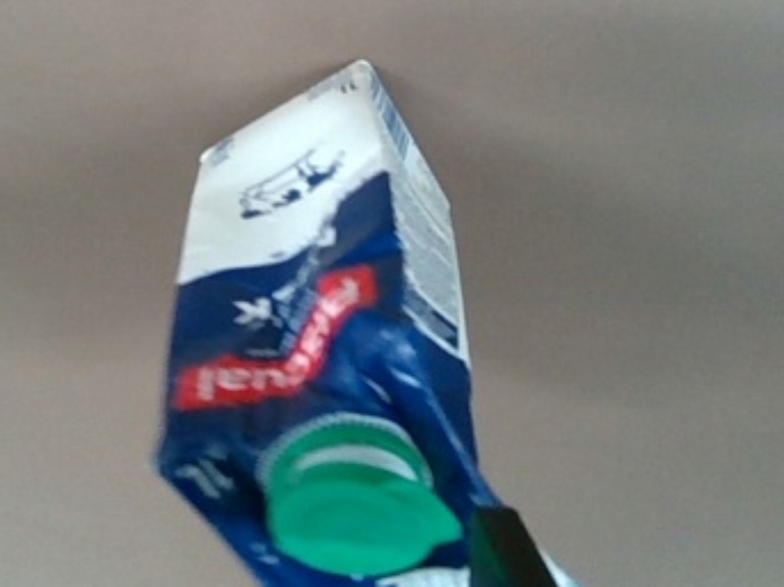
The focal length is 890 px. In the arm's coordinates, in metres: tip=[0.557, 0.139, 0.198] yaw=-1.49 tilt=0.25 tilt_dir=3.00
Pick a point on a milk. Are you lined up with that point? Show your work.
Milk: pixel (332, 430)
Spot straight below the gripper: (220, 522)
Error right in the image ≈ 0.021 m
Error up in the image ≈ 0.022 m
Image right, in the arm's axes = (cos(yaw), sin(yaw)) = (cos(-1.49), sin(-1.49)) = (0.081, -0.997)
Image up, in the arm's axes = (-sin(yaw), cos(yaw)) = (0.997, 0.081)
Move = error right × image right + error up × image up = 0.021 × (0.081, -0.997) + 0.022 × (0.997, 0.081) = (0.024, -0.019) m
Target = tip + move = (0.557, 0.139) + (0.024, -0.019) = (0.581, 0.120) m
Distance to move = √(0.024² + (-0.019)²) = 0.031 m
Lined up (within 0.02 m)? 0.031 ≥ 0.02, so no
